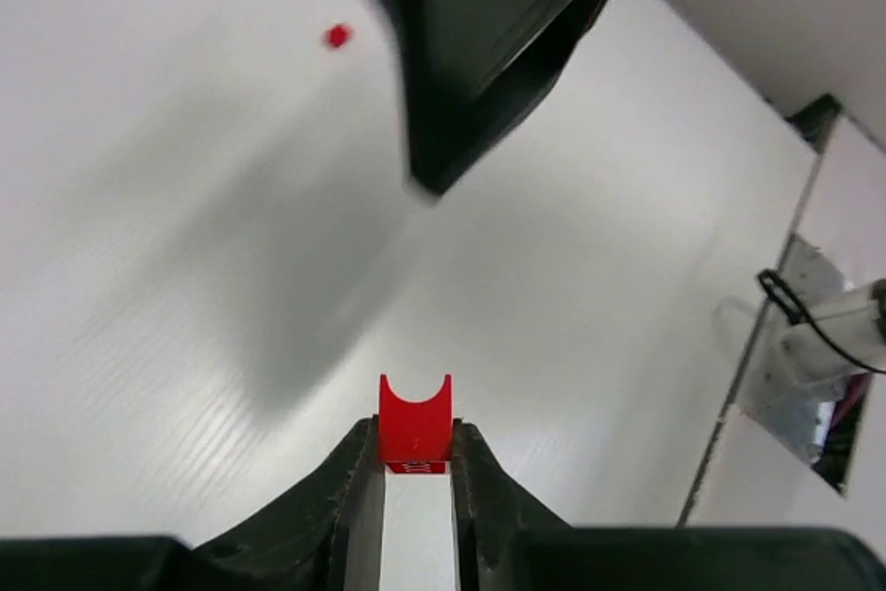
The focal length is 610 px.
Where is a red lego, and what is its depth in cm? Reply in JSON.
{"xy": [415, 418], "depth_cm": 13.4}
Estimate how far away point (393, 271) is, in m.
0.389
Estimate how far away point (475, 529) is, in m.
0.081
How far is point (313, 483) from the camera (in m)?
0.103
